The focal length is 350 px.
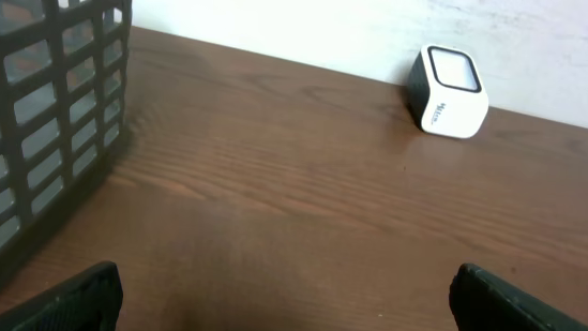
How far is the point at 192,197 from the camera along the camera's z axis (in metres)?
0.305

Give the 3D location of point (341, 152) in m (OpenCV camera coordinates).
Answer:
(0.055, -0.015, 0.410)

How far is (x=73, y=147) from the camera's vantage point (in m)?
0.227

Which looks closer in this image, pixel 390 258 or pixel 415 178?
pixel 390 258

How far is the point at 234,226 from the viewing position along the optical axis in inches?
11.45

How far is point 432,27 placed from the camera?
54.6cm

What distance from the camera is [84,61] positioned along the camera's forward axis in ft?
0.656

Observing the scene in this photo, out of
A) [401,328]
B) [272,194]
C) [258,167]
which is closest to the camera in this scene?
[401,328]

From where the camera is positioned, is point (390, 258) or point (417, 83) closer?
point (390, 258)

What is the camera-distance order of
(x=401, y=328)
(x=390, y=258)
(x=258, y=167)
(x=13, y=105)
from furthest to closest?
1. (x=258, y=167)
2. (x=390, y=258)
3. (x=401, y=328)
4. (x=13, y=105)

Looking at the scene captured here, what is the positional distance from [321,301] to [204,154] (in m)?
0.184

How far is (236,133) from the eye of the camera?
1.286 ft

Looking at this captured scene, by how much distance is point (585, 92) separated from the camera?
1.978 ft

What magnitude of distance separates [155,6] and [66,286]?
0.570 meters

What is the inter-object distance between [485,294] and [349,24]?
0.531 meters

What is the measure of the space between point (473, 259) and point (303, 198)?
0.166 meters

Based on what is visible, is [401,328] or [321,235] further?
[321,235]

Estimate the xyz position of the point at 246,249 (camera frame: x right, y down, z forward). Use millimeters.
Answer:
(-38, 66, 277)

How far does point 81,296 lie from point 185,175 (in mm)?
251

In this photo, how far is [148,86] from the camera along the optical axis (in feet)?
1.399

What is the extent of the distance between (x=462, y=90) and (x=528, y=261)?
22.7 centimetres

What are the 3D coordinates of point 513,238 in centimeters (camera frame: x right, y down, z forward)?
(22.4, 7.4, 36.0)

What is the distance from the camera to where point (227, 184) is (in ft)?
1.073
